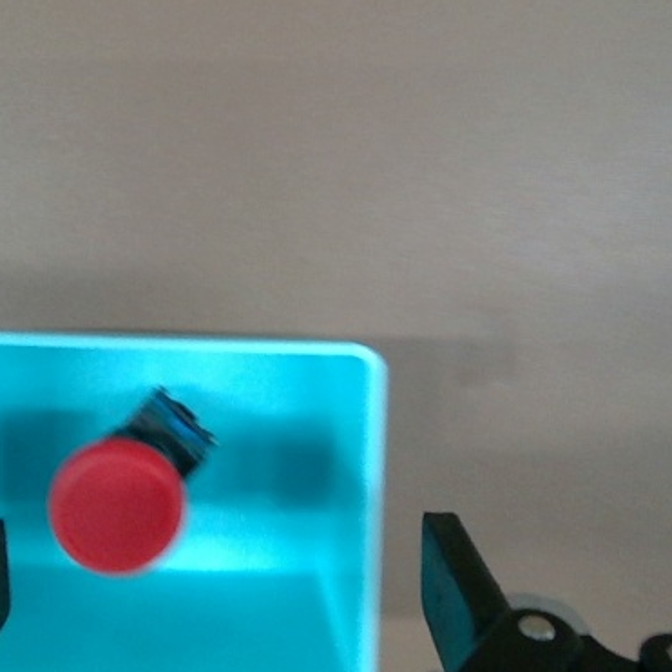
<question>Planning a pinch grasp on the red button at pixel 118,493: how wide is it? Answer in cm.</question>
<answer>Somewhere near 3.6cm.</answer>
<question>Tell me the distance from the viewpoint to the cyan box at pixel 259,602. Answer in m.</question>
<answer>It's 0.252m away.</answer>
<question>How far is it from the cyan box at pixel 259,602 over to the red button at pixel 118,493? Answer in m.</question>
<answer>The distance is about 0.095m.</answer>
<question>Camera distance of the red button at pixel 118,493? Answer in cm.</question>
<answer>The camera is 19.0cm from the red button at pixel 118,493.</answer>
